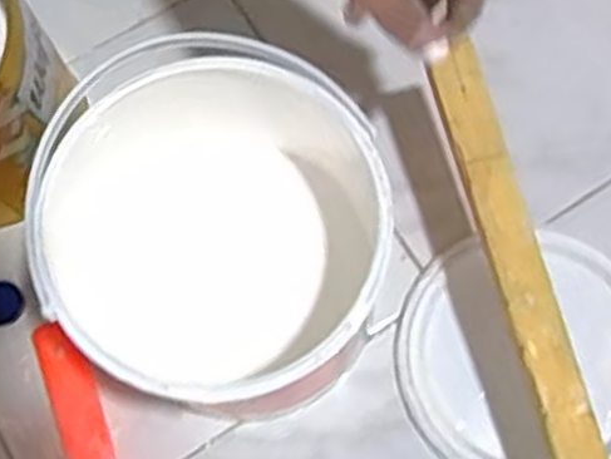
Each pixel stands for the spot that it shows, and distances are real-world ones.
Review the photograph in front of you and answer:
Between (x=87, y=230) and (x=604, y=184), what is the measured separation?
37.4 centimetres

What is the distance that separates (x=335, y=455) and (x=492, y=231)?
7.40 inches

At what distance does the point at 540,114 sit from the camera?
70.6cm

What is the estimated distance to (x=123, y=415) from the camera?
0.62 meters

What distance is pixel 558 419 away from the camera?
0.53m

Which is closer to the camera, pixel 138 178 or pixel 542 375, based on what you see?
pixel 542 375

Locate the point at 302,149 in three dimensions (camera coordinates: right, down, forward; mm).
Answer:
(-2, -52, 599)

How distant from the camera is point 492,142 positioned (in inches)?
21.85

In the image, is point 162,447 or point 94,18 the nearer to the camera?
point 162,447

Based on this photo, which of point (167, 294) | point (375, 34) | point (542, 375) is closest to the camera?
point (542, 375)

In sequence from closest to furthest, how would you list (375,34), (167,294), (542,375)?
(542,375) < (167,294) < (375,34)

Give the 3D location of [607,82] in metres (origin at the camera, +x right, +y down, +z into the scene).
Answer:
(0.231, -0.113, 0.693)

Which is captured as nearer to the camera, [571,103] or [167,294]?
[167,294]

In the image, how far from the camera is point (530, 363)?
0.54 m

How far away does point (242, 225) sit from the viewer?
604 mm

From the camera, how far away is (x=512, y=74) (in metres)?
0.72

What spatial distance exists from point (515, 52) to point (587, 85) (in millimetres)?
63

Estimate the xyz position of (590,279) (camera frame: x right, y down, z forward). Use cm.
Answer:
(19.8, 3.4, 63.6)

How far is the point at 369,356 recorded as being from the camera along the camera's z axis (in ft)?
2.07

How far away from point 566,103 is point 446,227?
14.0cm

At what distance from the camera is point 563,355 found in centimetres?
53.1

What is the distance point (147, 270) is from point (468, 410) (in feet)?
0.76

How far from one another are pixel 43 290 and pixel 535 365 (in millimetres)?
278
